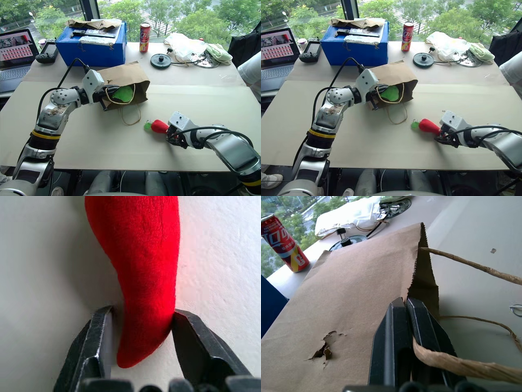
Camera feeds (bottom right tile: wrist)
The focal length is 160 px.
1. From where this photo was taken, how far away is the surface at (459, 326)? Measure in centimetres.
21.1 cm
2. From where this photo was taken, how far away is the surface at (349, 305)? Measure in centimetres.
13.8 cm
3. From where this photo was taken, how far away is the red drink can @ (283, 242)? Measure in centimetres.
42.2 cm
4. From where this photo was taken, how far away is the surface at (359, 319)? Measure in centimetres.
12.3 cm
